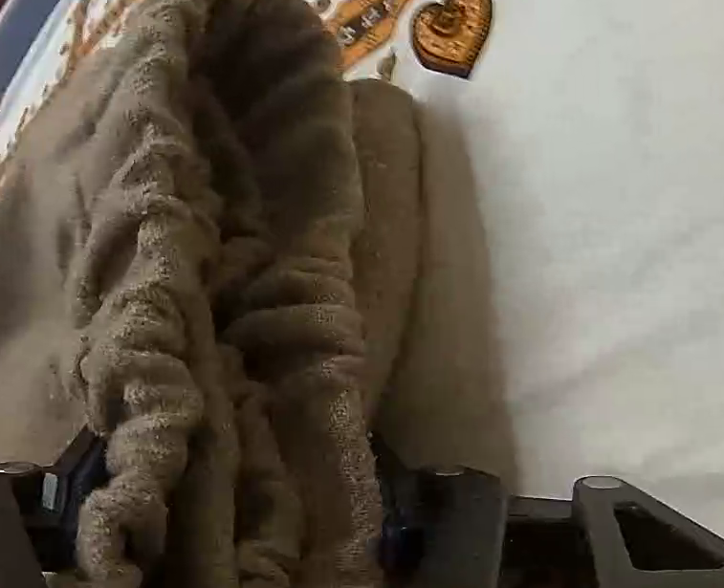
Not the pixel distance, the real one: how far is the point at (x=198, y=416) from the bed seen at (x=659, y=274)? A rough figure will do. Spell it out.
eight centimetres
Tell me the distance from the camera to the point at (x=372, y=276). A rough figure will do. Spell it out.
fourteen centimetres
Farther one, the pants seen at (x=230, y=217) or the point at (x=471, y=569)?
the pants seen at (x=230, y=217)
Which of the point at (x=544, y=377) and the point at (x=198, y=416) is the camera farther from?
the point at (x=544, y=377)
